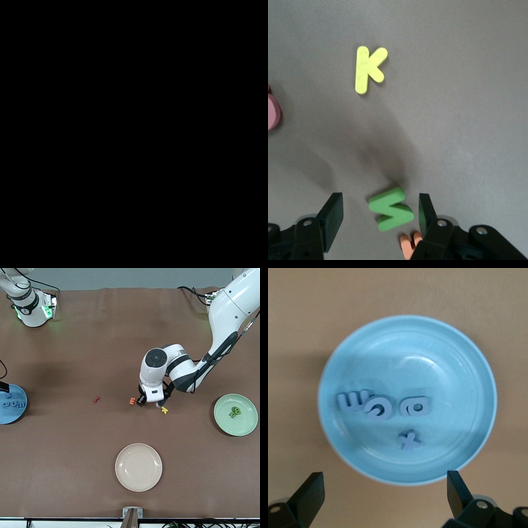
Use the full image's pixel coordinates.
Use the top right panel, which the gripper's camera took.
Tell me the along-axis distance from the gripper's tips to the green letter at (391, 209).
0.7 centimetres
